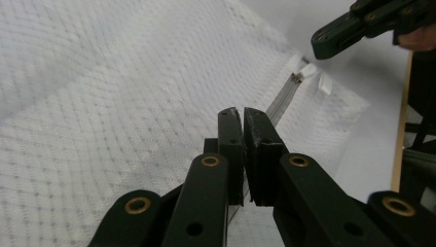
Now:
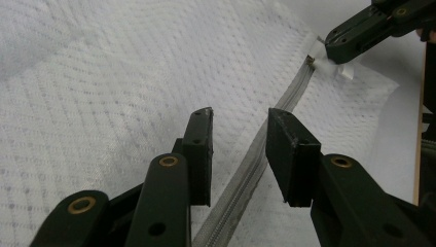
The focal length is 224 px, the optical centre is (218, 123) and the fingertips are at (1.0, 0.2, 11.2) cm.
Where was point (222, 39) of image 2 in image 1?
[221, 60]
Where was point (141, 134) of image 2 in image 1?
[154, 141]
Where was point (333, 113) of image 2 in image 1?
[313, 125]
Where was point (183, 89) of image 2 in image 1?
[188, 101]
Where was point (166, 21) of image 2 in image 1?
[172, 44]
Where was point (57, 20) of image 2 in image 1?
[85, 48]
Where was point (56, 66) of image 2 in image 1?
[83, 86]
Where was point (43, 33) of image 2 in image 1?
[74, 59]
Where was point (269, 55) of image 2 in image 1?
[258, 73]
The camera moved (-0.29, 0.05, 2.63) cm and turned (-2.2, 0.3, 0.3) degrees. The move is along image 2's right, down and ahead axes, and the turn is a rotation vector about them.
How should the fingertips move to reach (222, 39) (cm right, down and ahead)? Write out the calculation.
In image 1: (221, 60)
Lens distortion: small
With the camera's turn undone = (221, 60) rotated by (2.2, -0.3, -0.3) degrees = (219, 51)
Shift in y = 51 - 39 = 12 px
Pixels from centre = 51 - 123 = -72 px
Depth = (focal length * move down - pixels from centre * move ahead) / shift = (224 * 0.05 - (-72) * 2.63) / 12 = (11.2 - (-189.36)) / 12 = 200.56 / 12 = 16.7 cm
Right of the camera = (x - centre x) * depth / focal length = (222 - 218) * 16.7 / 224 = 0.3 cm
Down from the camera = (y - centre y) * depth / focal length = (39 - 123) * 16.7 / 224 = -6.3 cm
Offset = (right, down, depth) - fingertips = (0.3, -6.3, 16.7) - (1.0, 0.2, 11.2) = (-0.7, -6.5, 5.5) cm
Is that point where the fingertips would close? no
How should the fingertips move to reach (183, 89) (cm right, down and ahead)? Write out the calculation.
In image 1: (188, 101)
Lens distortion: small
With the camera's turn undone = (188, 101) rotated by (2.2, -0.3, -0.3) degrees = (187, 92)
Shift in x = 187 - 183 = 4 px, too small to triangulate
Depth by eye ≈ 14.1 cm
Right of the camera = (x - centre x) * depth / focal length = (183 - 218) * 14.1 / 224 = -2.2 cm
Down from the camera = (y - centre y) * depth / focal length = (89 - 123) * 14.1 / 224 = -2.1 cm
Offset = (right, down, depth) - fingertips = (-2.2, -2.1, 14.1) - (1.0, 0.2, 11.2) = (-3.2, -2.3, 2.9) cm
Is that point where the fingertips would close? no
